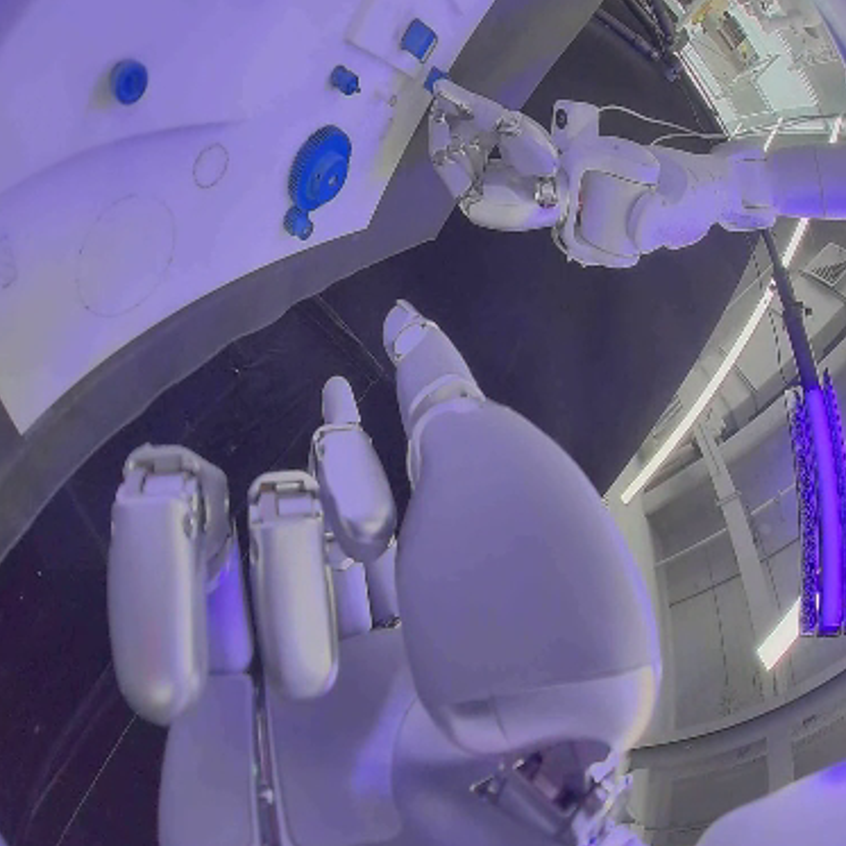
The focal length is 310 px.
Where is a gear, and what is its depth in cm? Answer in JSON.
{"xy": [320, 162], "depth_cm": 18.5}
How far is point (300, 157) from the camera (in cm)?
17.5
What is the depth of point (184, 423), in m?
0.569
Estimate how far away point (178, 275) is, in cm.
15.2
